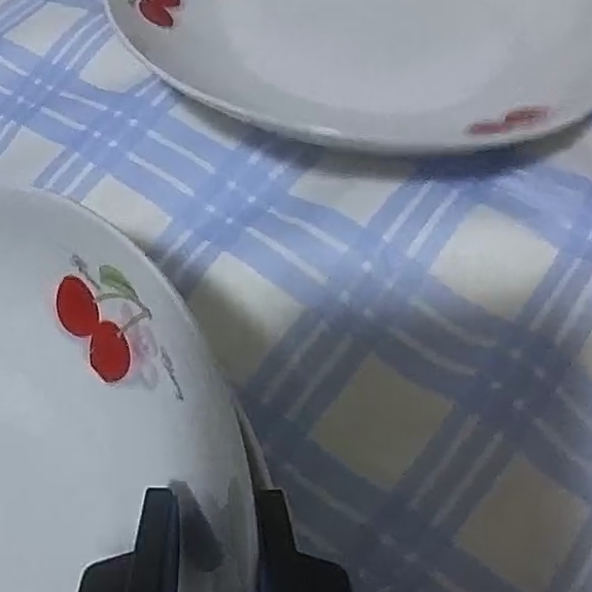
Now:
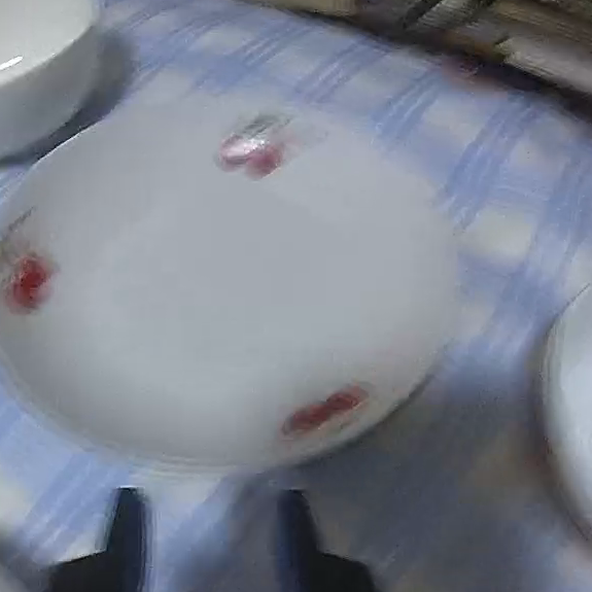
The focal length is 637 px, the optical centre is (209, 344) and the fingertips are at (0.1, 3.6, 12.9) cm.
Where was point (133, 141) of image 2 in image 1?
out of view
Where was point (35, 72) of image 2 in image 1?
out of view
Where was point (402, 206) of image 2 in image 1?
out of view
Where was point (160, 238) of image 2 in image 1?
out of view
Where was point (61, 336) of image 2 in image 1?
[198, 52]
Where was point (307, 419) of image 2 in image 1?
[486, 128]
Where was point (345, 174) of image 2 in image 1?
out of view
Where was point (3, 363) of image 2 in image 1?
[127, 83]
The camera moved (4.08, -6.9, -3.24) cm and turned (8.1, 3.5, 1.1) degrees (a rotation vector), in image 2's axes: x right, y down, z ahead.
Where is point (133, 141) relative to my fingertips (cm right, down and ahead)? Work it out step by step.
In image 1: out of view, so can't triangulate
Depth by eye ≈ 28.8 cm
Right of the camera ≈ -3.6 cm
Down from the camera ≈ -9.6 cm
Offset = (right, down, depth) − fingertips = (-3.6, -9.6, 28.8) − (0.1, 3.6, 12.9) = (-3.7, -13.2, 15.9) cm
Between the fingers? no
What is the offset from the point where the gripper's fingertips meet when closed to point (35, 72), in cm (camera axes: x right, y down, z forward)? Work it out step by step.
In image 1: out of view, so can't triangulate
Depth by eye ≈ 27.7 cm
Right of the camera ≈ -8.4 cm
Down from the camera ≈ -13.0 cm
Offset = (right, down, depth) − fingertips = (-8.4, -13.0, 27.7) − (0.1, 3.6, 12.9) = (-8.5, -16.6, 14.8) cm
Between the fingers? no
